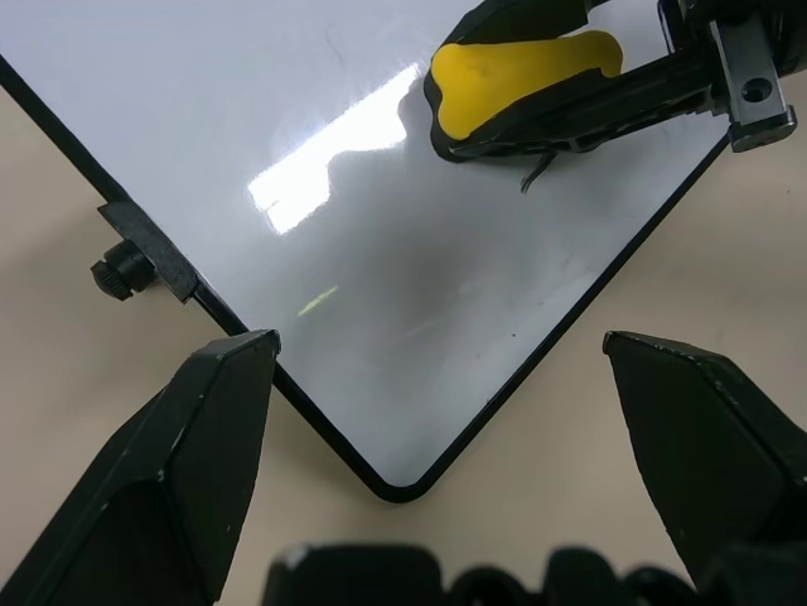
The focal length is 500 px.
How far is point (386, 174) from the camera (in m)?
0.164
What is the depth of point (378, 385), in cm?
15.5
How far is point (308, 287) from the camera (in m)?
0.150
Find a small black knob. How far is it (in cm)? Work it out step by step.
Position in the image: (124, 272)
Opposite edges: (102, 291), (143, 255)
Apparent size = √((143 − 102)² + (291 − 255)²) = 55 px
Physical size ≈ 1.4 cm
Depth = focal length × physical size ÷ apparent size = 500 × 1.4 ÷ 55 = 12.7 cm
